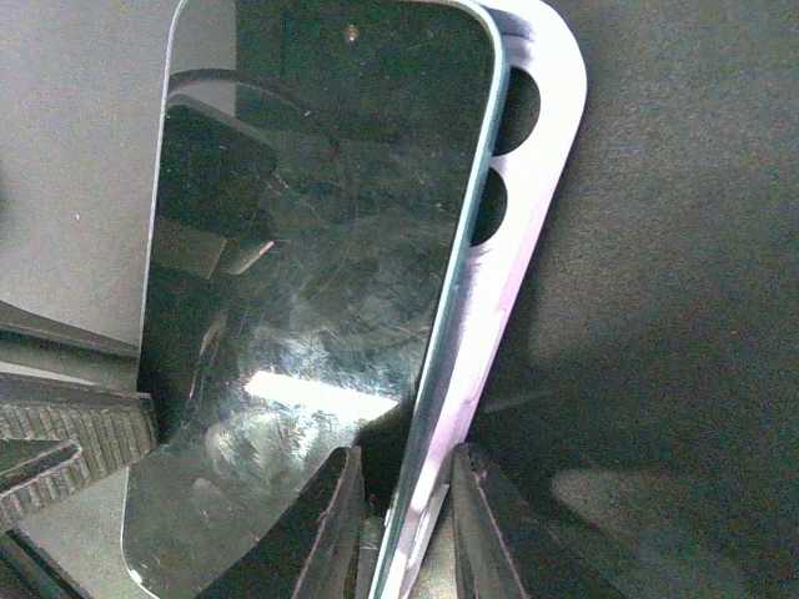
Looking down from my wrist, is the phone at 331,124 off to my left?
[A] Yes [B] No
[A] Yes
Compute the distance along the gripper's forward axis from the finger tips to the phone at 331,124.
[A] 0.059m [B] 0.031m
[B] 0.031m
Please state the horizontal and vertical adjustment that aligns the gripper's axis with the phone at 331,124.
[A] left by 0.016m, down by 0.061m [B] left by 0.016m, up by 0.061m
[B] left by 0.016m, up by 0.061m
